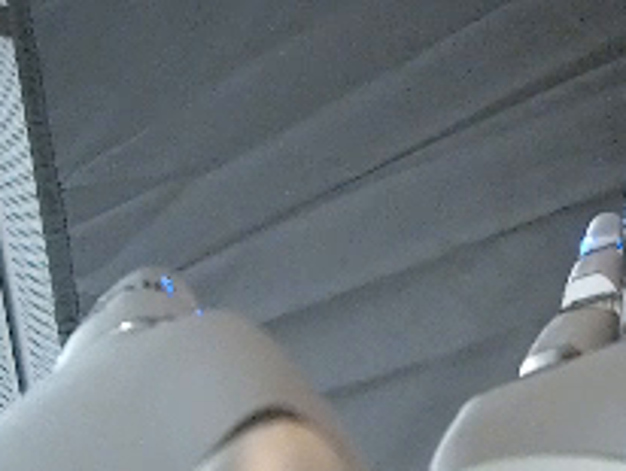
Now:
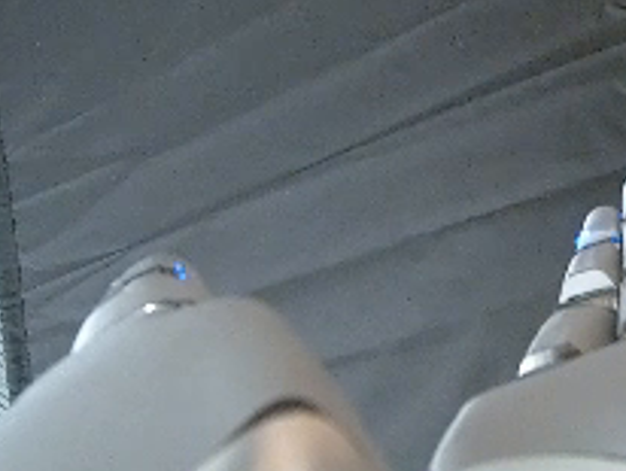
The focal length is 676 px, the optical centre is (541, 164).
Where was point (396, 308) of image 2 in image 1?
[447, 318]
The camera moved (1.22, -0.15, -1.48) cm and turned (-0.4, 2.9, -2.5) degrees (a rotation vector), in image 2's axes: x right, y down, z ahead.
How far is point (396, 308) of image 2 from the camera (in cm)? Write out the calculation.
Match in image 1: (447, 318)
Lens distortion: small, but non-square pixels can throw off triangulation
Depth ≈ 65.4 cm
